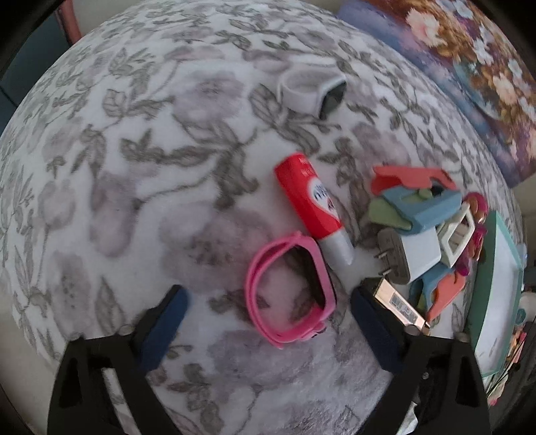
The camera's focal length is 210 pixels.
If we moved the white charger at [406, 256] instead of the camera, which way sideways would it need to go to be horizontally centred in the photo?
Left.
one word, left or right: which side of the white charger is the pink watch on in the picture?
Left.
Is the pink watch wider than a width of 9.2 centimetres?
Nope.
